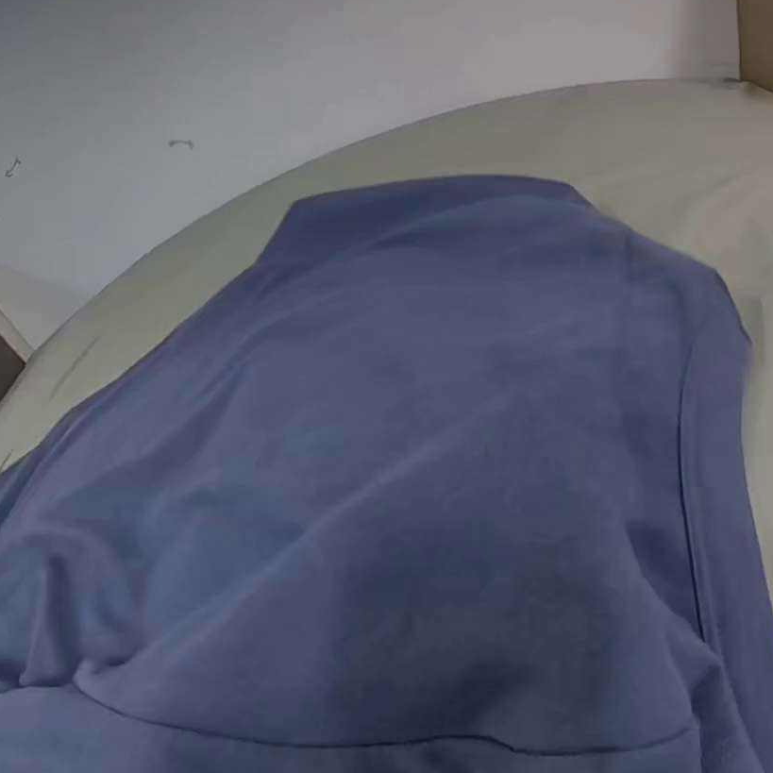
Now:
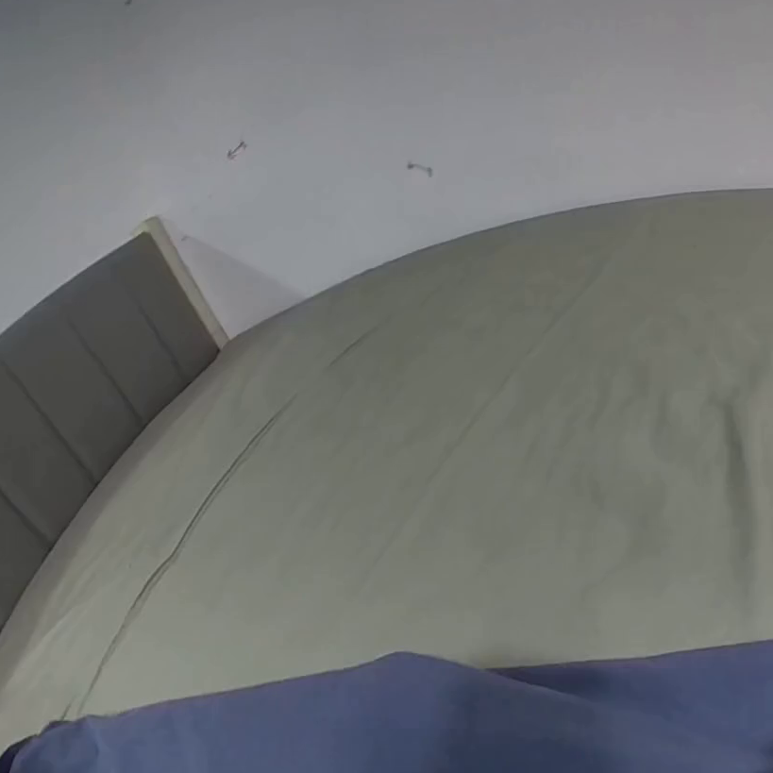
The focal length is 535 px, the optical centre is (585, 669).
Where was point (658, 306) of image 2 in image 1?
hidden
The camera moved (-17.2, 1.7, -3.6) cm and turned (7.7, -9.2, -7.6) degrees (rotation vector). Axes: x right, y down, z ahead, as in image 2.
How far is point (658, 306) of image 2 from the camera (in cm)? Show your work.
Match in image 1: hidden, so can't triangulate
Depth ≈ 37.6 cm
